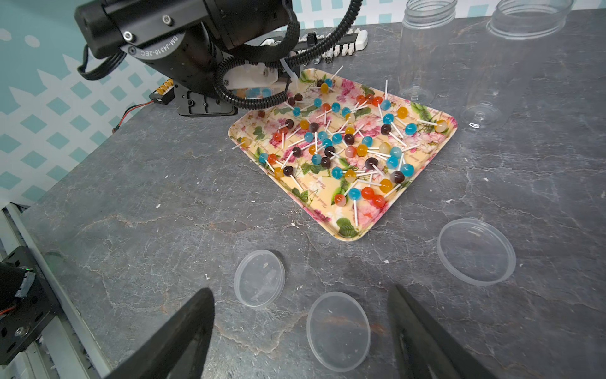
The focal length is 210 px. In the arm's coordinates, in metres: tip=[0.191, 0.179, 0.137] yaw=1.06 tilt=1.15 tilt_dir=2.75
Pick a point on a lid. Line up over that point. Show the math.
Lid: pixel (337, 320)
Going straight down, the gripper lands at: (336, 335)
Offset right in the picture ≈ 0.003 m
Offset up in the picture ≈ 0.011 m
Picture right, in the arm's axes = (cos(yaw), sin(yaw)) = (cos(1.06), sin(1.06)) = (0.489, 0.872)
Picture up, in the arm's axes = (-sin(yaw), cos(yaw)) = (-0.872, 0.489)
Move = offset right · picture right + offset up · picture up = 0.003 · (0.489, 0.872) + 0.011 · (-0.872, 0.489) = (-0.008, 0.008) m
New position = tip + move = (0.191, 0.179) + (-0.008, 0.008) = (0.183, 0.187) m
Length of the move = √((-0.008)² + 0.008²) = 0.011 m
Lined up to begin with (within 0.02 m)? 0.011 < 0.02, so yes
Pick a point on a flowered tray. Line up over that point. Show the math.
Flowered tray: pixel (253, 127)
Going straight down, the gripper lands at: (336, 335)
Offset right in the picture ≈ -0.119 m
Offset up in the picture ≈ 0.302 m
Picture right, in the arm's axes = (cos(yaw), sin(yaw)) = (cos(1.06), sin(1.06)) = (0.489, 0.872)
Picture up, in the arm's axes = (-sin(yaw), cos(yaw)) = (-0.872, 0.489)
Move = offset right · picture right + offset up · picture up = -0.119 · (0.489, 0.872) + 0.302 · (-0.872, 0.489) = (-0.322, 0.044) m
New position = tip + move = (0.191, 0.179) + (-0.322, 0.044) = (-0.131, 0.223) m
Length of the move = √((-0.322)² + 0.044²) = 0.325 m
Lined up to begin with (within 0.02 m)? 0.325 ≥ 0.02, so no
